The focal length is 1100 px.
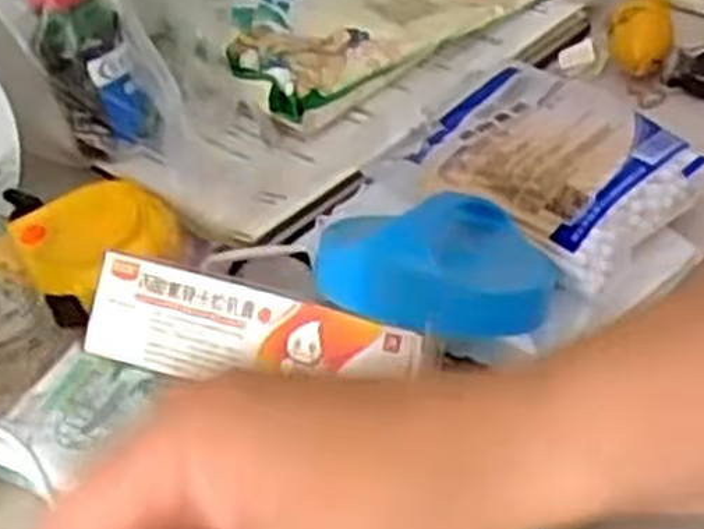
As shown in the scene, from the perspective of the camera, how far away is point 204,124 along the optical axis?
57.8cm

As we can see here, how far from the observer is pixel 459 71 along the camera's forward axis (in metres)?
0.565

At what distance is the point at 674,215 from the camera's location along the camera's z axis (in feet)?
1.496

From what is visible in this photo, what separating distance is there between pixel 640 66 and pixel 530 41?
0.208 feet

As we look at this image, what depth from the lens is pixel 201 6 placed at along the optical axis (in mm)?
586

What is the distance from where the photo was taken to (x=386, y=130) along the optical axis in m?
0.545

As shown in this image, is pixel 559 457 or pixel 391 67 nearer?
pixel 559 457

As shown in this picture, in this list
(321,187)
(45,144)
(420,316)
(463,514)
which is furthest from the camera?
(45,144)

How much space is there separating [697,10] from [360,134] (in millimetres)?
210

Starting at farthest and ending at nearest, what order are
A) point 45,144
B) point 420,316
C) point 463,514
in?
point 45,144, point 420,316, point 463,514

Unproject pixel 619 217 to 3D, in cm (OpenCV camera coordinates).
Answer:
(11.1, -1.9, 45.0)

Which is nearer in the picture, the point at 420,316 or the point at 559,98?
the point at 420,316

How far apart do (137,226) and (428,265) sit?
0.512 ft

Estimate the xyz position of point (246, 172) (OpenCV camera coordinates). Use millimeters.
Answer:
(-48, -43, 526)

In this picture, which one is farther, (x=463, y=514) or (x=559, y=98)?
(x=559, y=98)

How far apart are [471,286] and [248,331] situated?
0.280 ft

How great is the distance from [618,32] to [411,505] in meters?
0.375

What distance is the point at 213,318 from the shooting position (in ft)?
1.415

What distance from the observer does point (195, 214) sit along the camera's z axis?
517mm

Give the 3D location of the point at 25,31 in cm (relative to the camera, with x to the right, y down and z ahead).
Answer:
(-14.7, -10.7, 53.0)

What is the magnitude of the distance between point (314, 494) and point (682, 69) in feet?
1.247

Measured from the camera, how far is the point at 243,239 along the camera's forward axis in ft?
1.644

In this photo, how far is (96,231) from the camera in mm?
498
